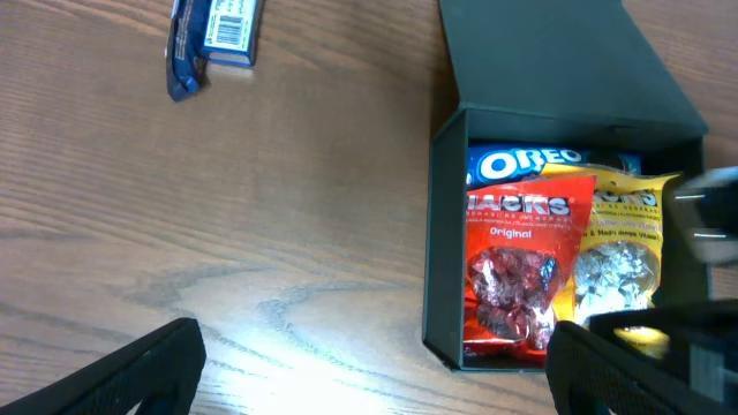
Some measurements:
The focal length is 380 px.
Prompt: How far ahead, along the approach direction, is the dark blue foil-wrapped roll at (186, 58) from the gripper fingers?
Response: 24.9 centimeters.

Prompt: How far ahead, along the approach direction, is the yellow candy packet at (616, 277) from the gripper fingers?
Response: 16.9 centimeters.

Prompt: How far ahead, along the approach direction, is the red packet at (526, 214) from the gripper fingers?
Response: 18.5 centimeters.

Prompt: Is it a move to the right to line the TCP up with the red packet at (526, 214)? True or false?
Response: True.

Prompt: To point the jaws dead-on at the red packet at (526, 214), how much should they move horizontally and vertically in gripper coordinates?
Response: Right: 11.9 centimeters; down: 5.9 centimeters.

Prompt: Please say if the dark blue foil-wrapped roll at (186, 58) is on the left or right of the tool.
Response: Left.

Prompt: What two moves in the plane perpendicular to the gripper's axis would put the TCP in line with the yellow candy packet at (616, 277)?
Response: Right: 19.3 centimeters; down: 10.6 centimeters.

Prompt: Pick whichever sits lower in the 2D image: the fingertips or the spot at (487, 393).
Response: The spot at (487, 393).

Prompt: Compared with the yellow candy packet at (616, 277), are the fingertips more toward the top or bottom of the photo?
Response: Bottom.

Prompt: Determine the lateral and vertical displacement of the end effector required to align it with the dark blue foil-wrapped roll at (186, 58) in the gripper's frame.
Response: Left: 14.8 centimeters; up: 4.9 centimeters.

